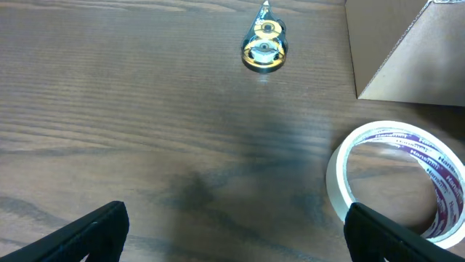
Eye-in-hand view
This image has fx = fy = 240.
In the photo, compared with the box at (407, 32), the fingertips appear lower.
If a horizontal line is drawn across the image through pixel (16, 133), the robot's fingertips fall below it.
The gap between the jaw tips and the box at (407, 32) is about 6.2 inches.
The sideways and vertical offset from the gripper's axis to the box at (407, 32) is 4.4 inches right and 2.5 inches up.
